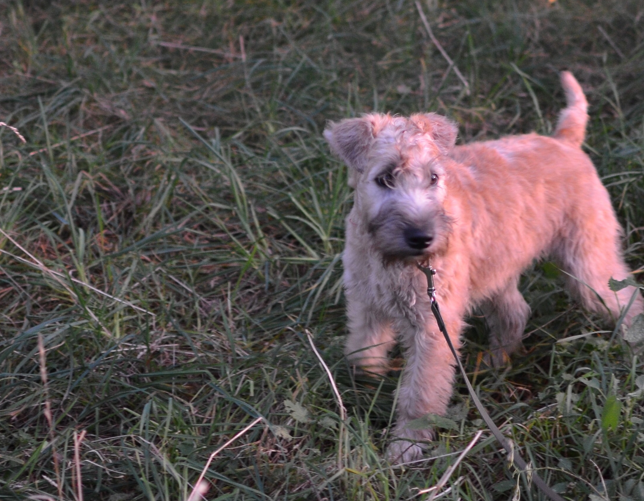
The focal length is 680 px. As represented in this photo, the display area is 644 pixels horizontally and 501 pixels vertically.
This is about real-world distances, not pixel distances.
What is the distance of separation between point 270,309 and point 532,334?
5.18 ft

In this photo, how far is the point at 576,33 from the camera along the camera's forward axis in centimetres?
615

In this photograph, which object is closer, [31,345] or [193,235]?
[31,345]

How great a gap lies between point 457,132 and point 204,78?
3.08 metres

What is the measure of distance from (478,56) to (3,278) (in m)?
4.16

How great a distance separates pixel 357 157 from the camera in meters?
3.33

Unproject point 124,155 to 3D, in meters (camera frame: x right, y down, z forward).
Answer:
(-1.43, -0.69, 4.90)

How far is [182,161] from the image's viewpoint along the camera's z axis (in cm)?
457

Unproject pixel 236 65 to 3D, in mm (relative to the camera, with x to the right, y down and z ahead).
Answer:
(-723, -1570, 5738)

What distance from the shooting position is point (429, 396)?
3275mm

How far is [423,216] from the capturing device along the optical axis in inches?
117

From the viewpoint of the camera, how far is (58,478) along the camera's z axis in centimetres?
269

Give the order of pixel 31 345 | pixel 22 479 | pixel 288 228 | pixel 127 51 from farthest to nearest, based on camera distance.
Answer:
pixel 127 51 → pixel 288 228 → pixel 31 345 → pixel 22 479

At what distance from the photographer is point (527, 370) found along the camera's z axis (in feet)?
12.4

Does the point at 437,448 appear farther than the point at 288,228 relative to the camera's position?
No

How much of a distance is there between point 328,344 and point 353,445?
77 cm

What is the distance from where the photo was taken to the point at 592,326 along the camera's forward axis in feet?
12.7

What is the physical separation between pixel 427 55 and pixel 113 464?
169 inches

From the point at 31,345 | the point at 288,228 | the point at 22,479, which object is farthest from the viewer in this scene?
the point at 288,228

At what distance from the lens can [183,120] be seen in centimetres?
505

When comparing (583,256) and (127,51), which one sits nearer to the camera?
(583,256)

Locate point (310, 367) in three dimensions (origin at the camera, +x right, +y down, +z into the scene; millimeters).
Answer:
(-62, 610, 3543)

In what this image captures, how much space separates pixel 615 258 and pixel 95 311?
2982mm
